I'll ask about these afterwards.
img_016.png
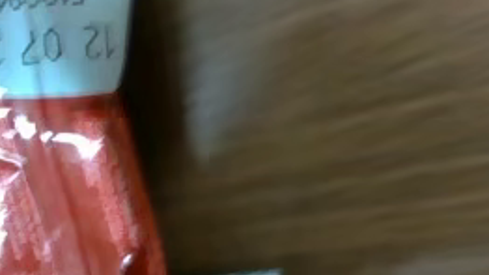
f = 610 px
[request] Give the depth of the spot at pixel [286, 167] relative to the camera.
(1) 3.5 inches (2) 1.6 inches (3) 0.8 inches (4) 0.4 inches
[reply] 1
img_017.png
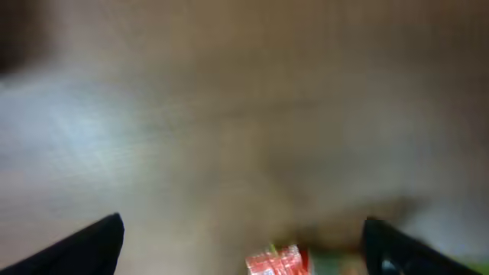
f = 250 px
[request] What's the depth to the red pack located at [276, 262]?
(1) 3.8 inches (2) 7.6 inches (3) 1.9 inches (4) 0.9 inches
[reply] 2
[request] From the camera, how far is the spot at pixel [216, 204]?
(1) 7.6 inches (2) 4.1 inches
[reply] 1
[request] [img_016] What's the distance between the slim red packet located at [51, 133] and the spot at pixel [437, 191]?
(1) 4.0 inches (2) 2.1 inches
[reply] 2
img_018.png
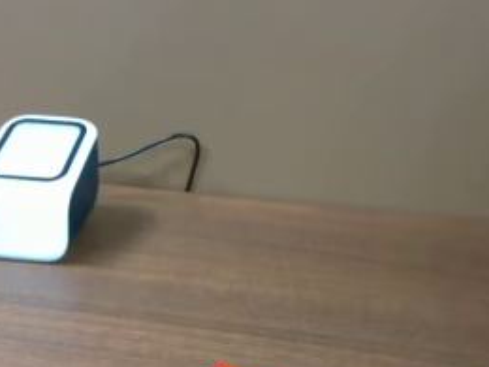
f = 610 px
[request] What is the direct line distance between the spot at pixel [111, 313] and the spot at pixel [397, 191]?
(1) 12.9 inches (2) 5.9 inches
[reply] 1
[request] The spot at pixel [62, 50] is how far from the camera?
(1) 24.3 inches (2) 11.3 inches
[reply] 1
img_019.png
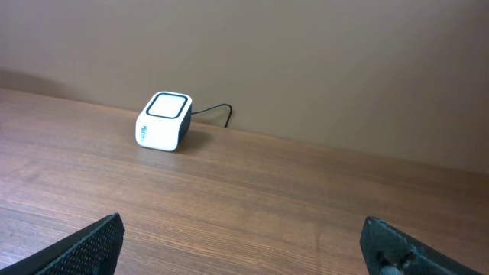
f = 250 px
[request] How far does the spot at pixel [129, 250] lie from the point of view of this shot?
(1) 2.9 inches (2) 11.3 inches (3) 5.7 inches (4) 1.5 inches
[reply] 2
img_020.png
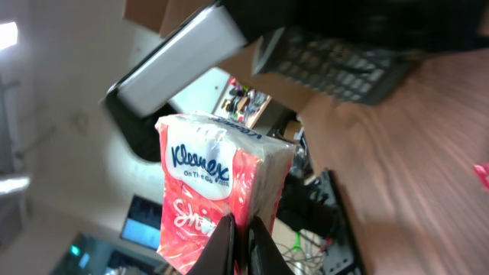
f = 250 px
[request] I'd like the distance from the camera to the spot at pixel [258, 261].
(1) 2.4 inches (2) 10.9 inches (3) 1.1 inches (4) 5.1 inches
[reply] 1
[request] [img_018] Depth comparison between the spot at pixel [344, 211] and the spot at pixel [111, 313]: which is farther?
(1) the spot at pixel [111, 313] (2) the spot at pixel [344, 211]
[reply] 2
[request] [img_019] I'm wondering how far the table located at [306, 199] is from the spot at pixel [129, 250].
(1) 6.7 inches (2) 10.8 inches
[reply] 2
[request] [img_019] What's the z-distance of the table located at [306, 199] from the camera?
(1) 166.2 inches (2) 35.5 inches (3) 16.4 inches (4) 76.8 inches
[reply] 3
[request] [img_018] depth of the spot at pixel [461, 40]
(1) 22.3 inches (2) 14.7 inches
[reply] 1
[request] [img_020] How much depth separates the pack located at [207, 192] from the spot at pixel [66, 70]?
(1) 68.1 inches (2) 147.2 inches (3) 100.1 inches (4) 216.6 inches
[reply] 3
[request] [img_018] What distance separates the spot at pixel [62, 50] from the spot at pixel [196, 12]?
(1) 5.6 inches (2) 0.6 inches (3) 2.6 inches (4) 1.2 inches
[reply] 1
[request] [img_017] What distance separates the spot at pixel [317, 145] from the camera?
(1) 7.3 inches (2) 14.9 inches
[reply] 1
